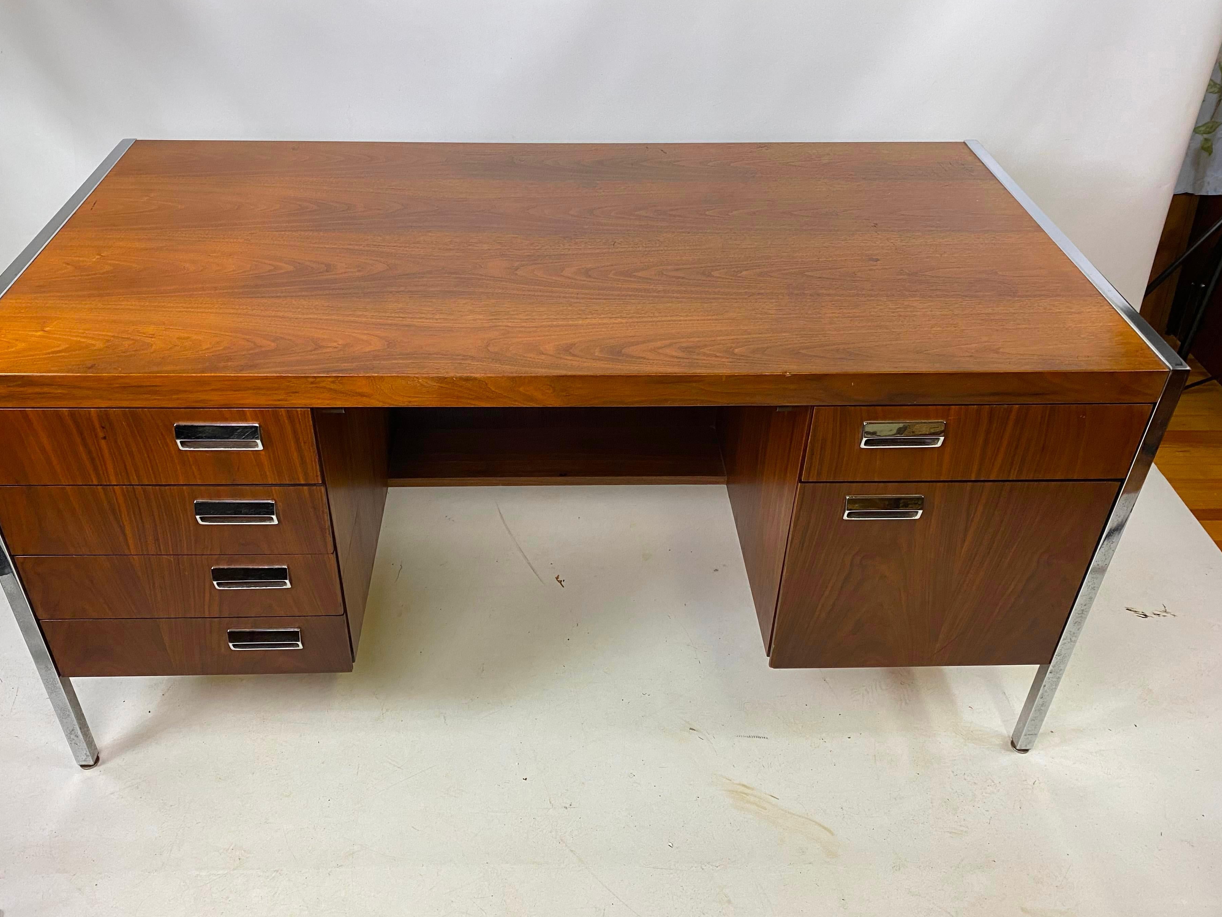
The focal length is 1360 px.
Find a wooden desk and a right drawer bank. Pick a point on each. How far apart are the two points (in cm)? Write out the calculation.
Wooden desk: at (544, 362), depth ≈ 170.7 cm
Right drawer bank: at (946, 531), depth ≈ 183.4 cm
Difference across the image ≈ 58.2 cm
Depth difference = 183.4 − 170.7 = 12.7 cm
Distance = √(difference across the image² + depth difference²) = √(58.2² + 12.7²) = 59.6 cm
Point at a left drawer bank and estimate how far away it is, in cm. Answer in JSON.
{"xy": [170, 536], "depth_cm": 182.3}
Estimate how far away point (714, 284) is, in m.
1.871
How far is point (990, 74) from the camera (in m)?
2.399
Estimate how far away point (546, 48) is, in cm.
237.1
